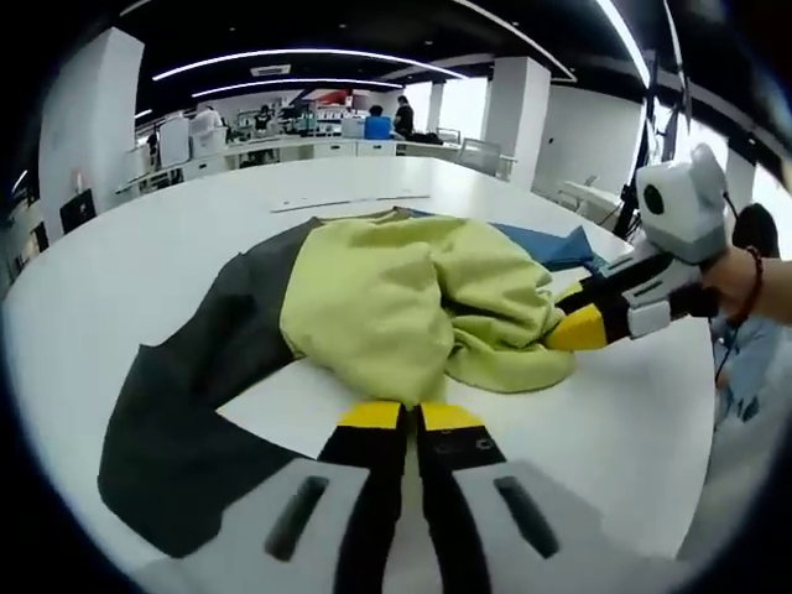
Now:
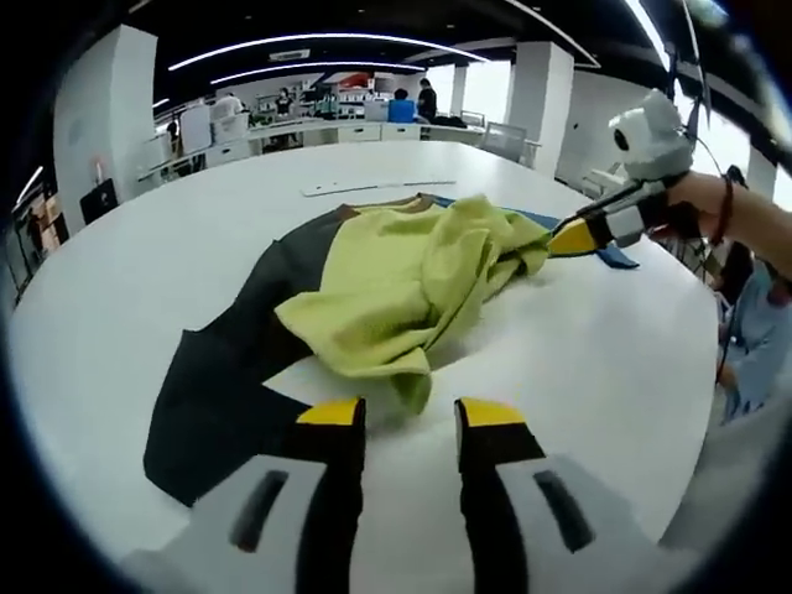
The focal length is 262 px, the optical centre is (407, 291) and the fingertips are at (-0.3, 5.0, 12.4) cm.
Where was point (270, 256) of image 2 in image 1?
[232, 269]
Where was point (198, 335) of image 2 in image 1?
[154, 351]
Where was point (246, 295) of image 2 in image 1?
[205, 308]
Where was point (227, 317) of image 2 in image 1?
[184, 332]
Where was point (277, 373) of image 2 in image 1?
[235, 396]
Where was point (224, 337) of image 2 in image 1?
[178, 354]
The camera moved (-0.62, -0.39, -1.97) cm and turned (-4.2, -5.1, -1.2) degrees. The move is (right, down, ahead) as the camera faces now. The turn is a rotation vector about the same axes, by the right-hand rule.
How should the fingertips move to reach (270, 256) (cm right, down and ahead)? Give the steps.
Same point in image 1: (232, 269)
Lens distortion: too large to triangulate
Depth ≈ 22.8 cm
Right of the camera ≈ -13.3 cm
Down from the camera ≈ -3.4 cm
Offset = (right, down, depth) - fingertips = (-13.3, -3.4, 22.8) - (-0.3, 5.0, 12.4) = (-13.0, -8.4, 10.4) cm
Between the fingers? no
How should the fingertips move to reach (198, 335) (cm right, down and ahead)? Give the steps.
Same point in image 1: (154, 351)
Lens distortion: too large to triangulate
Depth ≈ 14.4 cm
Right of the camera ≈ -15.3 cm
Down from the camera ≈ 3.3 cm
Offset = (right, down, depth) - fingertips = (-15.3, 3.3, 14.4) - (-0.3, 5.0, 12.4) = (-15.0, -1.7, 2.0) cm
Between the fingers? no
